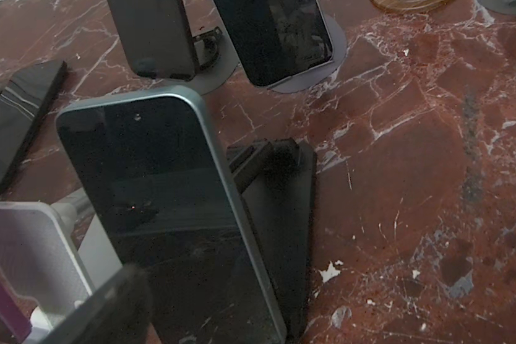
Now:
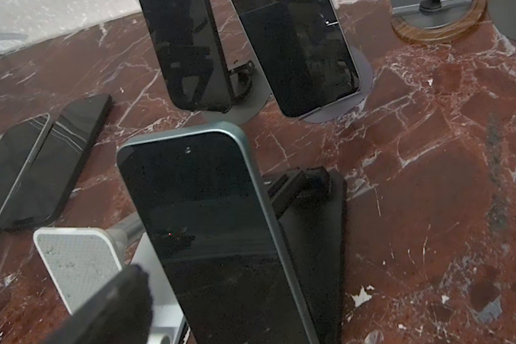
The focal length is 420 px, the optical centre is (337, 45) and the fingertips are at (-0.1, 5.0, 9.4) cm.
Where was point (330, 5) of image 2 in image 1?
out of view
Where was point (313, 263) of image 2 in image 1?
[279, 238]
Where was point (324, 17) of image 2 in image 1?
out of view
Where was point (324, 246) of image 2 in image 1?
[291, 221]
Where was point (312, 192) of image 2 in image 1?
[280, 165]
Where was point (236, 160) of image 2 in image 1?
[195, 129]
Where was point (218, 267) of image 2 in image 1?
[177, 242]
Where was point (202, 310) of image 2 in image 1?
[157, 288]
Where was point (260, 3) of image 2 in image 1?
out of view
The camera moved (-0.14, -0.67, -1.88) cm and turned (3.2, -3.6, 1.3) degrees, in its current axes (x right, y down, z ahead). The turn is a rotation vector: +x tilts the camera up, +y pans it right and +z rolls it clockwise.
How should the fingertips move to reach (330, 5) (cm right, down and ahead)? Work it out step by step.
Same point in image 1: out of view, so can't triangulate
Estimated depth ≈ 32.2 cm
Right of the camera ≈ -0.6 cm
Down from the camera ≈ -2.9 cm
Offset = (right, down, depth) − fingertips = (-0.6, -2.9, 32.2) − (-0.1, 5.0, 9.4) = (-0.5, -7.9, 22.8) cm
Between the fingers? no
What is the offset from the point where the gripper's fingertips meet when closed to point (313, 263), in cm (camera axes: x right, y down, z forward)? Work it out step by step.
Same point in image 1: (279, 238)
Lens distortion: small
Corrected for the turn = (279, 238) rotated by (-3.2, 3.6, -1.3) degrees = (309, 267)
Disparity in x = 309 − 313 = -4 px, too small to triangulate
Estimated depth ≈ 28.2 cm
Right of the camera ≈ -1.6 cm
Down from the camera ≈ 13.7 cm
Offset = (right, down, depth) − fingertips = (-1.6, 13.7, 28.2) − (-0.1, 5.0, 9.4) = (-1.5, 8.7, 18.8) cm
Between the fingers? no
